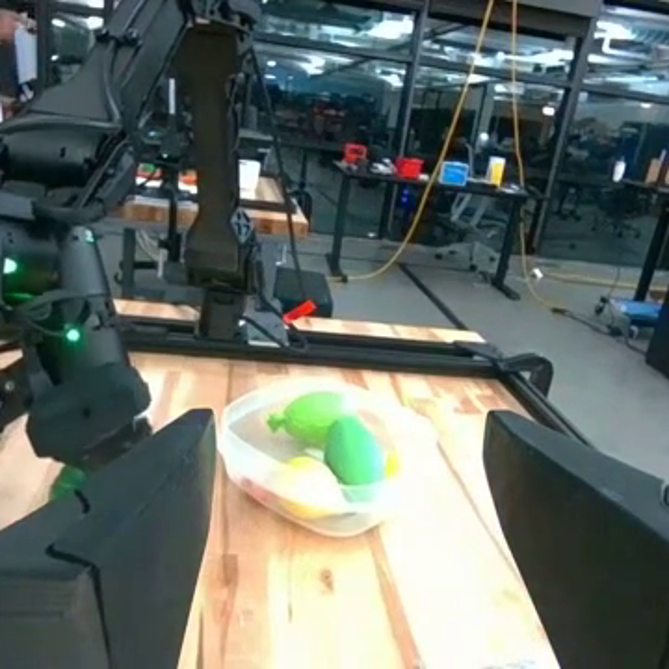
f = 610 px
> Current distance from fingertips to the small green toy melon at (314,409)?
around 42.9 centimetres
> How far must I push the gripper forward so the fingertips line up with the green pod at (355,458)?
around 30.7 centimetres
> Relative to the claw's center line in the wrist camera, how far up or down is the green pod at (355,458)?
19.9 centimetres down
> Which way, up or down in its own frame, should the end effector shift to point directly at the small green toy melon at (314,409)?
down
